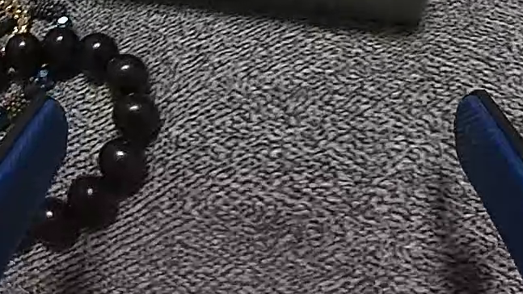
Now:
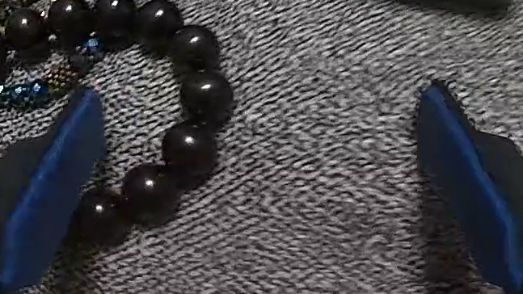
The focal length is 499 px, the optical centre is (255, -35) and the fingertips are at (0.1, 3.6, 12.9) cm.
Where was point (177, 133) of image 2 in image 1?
[111, 148]
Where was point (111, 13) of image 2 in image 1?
[58, 46]
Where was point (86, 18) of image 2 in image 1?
[36, 52]
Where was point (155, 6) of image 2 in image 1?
[93, 39]
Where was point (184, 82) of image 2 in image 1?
[116, 105]
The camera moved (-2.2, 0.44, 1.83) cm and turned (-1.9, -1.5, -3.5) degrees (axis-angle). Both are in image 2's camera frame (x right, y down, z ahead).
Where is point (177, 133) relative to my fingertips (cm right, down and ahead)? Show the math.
Same point in image 1: (111, 148)
Lens distortion: too large to triangulate
Estimated depth ≈ 11.7 cm
Right of the camera ≈ -1.9 cm
Down from the camera ≈ 4.1 cm
From the fingertips = (right, down, depth) - fingertips = (-1.9, 4.1, 11.7) - (0.1, 3.6, 12.9) = (-2.0, 0.5, -1.2) cm
Is that point where the fingertips would close? maybe
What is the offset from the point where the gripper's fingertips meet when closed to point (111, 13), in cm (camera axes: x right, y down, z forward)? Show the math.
Same point in image 1: (58, 46)
Lens distortion: too large to triangulate
Estimated depth ≈ 14.4 cm
Right of the camera = (x - centre x) · depth / focal length = (111 - 255) · 14.4 / 499 = -4.2 cm
Down from the camera = (y - centre y) · depth / focal length = (13 - (-35)) · 14.4 / 499 = 1.4 cm
From the fingertips = (right, down, depth) - fingertips = (-4.2, 1.4, 14.4) - (0.1, 3.6, 12.9) = (-4.3, -2.2, 1.5) cm
Is that point where the fingertips would close? no
